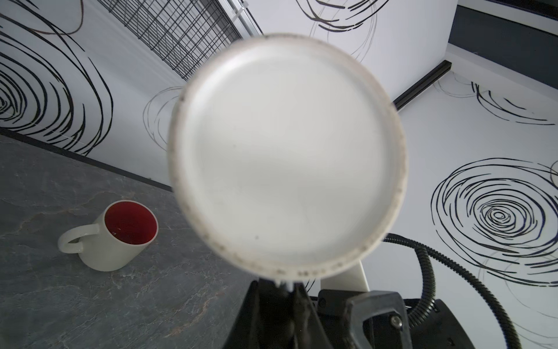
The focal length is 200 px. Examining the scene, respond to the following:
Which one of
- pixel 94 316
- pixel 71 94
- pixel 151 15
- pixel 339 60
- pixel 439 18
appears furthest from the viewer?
pixel 439 18

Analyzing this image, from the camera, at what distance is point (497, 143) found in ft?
1.895

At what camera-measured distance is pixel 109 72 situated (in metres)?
0.366

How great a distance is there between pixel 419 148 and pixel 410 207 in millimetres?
199

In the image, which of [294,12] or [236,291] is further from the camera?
[236,291]

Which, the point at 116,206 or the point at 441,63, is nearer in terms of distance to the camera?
the point at 116,206

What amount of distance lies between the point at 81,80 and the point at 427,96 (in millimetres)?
992

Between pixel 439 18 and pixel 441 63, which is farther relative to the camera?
pixel 441 63

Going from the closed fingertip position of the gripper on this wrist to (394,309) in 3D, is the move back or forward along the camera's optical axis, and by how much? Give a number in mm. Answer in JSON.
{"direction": "forward", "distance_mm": 50}

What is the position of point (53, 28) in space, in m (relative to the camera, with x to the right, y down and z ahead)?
(-0.347, -0.218, 0.304)

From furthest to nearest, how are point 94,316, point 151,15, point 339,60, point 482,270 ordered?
point 482,270 → point 151,15 → point 94,316 → point 339,60

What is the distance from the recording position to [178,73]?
16.32 inches

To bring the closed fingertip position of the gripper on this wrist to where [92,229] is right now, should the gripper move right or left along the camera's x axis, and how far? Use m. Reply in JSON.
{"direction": "left", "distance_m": 0.267}

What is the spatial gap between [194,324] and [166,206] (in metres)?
0.266

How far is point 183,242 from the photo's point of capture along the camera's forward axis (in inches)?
19.17

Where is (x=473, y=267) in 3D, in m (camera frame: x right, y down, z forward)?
(0.526, 0.223, 0.521)

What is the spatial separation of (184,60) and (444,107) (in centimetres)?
82.6

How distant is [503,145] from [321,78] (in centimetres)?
82.7

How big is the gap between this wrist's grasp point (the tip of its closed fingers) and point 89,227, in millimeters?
328

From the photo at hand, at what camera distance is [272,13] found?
0.396m

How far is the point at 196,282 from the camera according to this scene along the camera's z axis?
0.449 metres

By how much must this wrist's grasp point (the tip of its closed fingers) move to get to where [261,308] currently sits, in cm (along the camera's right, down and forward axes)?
(-0.5, -0.6, -2.2)

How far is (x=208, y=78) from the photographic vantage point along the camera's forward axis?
0.182 feet

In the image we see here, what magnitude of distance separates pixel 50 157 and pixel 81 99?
0.374ft

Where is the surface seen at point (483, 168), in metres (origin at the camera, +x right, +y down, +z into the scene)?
(0.610, -0.026, 0.574)

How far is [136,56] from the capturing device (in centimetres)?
36.8

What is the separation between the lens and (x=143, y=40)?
0.357 m
